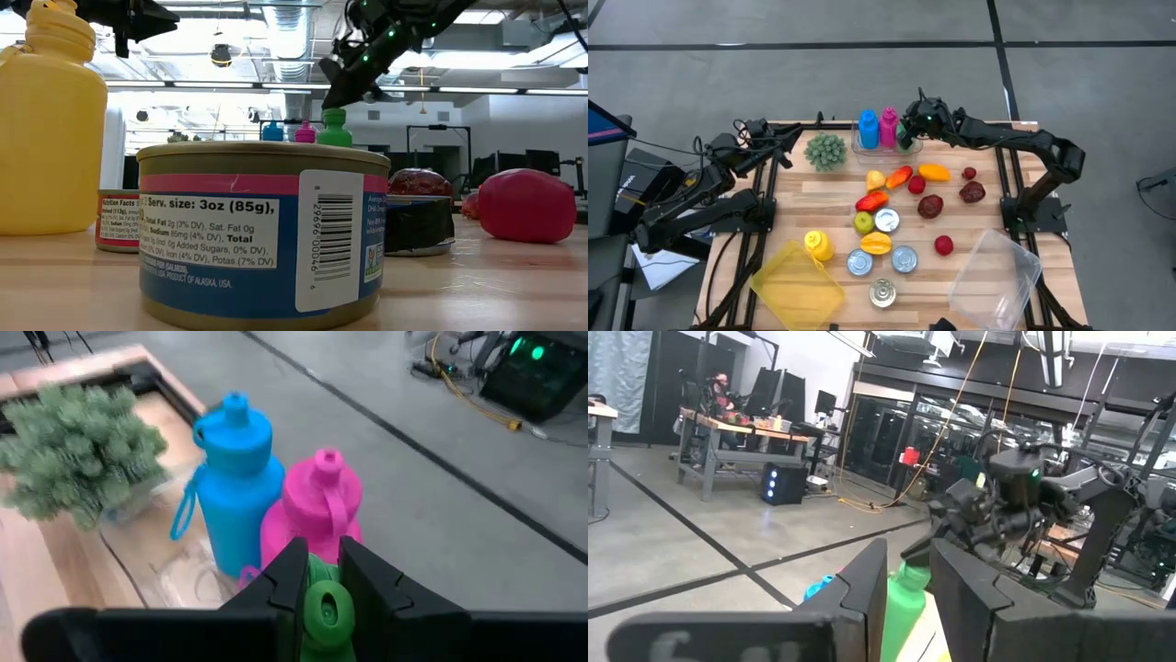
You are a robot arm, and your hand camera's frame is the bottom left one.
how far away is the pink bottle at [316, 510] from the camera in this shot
0.5 ft
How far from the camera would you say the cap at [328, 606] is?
0.3 ft
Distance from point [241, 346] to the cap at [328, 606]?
9.0 ft
